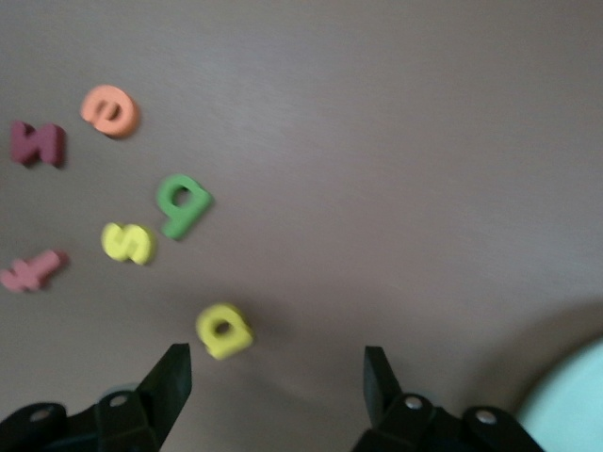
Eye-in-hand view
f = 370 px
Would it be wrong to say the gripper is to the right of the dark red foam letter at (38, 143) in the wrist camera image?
no
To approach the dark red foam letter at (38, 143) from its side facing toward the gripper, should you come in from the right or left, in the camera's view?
right
